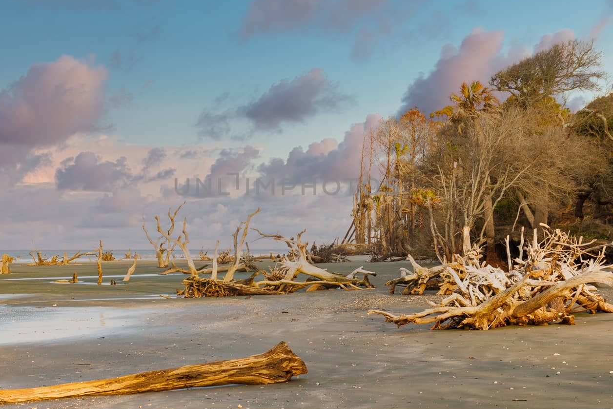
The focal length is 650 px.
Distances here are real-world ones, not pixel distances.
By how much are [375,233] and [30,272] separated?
22.7 metres

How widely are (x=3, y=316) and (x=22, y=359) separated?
726 cm

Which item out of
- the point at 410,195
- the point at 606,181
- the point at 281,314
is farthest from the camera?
the point at 410,195

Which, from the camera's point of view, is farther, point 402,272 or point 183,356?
point 402,272

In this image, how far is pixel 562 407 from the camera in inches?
217

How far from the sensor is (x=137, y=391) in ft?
22.5

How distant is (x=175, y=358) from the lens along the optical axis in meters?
9.23

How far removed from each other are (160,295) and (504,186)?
13.5 meters

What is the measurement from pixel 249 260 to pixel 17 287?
1142 centimetres

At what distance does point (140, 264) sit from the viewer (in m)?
51.5

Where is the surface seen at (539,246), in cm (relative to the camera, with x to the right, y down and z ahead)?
(460, 83, 1305)

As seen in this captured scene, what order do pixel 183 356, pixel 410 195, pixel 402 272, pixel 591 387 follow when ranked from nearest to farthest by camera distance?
pixel 591 387 → pixel 183 356 → pixel 402 272 → pixel 410 195

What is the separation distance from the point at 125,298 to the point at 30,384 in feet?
44.1

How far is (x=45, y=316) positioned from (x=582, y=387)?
13.2 meters

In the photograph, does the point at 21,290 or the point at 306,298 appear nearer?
the point at 306,298

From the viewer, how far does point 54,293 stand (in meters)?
23.2

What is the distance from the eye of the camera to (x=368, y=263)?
3713cm

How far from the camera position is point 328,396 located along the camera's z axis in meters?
6.41

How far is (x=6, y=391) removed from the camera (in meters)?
6.60

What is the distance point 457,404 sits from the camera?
5.77 meters

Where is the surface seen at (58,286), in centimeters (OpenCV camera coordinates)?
(-1021, 339, 2661)

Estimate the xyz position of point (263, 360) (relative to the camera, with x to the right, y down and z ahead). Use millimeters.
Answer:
(-473, 1704, 7135)
